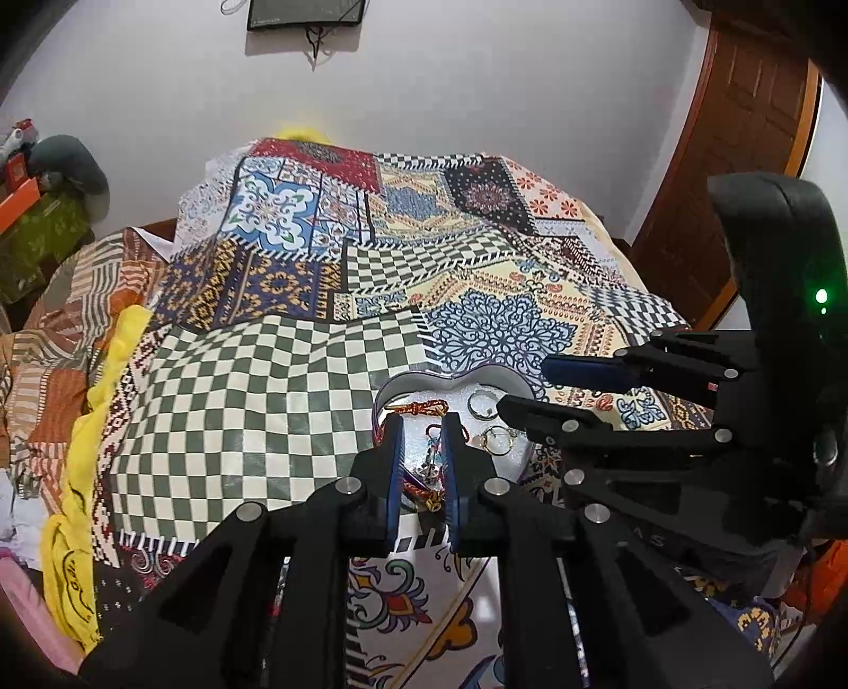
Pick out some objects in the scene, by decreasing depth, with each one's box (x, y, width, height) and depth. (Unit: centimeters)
- yellow cloth: [275, 127, 56, 18]; 100.8 cm
- patchwork bedspread: [92, 139, 617, 548]; 33.3 cm

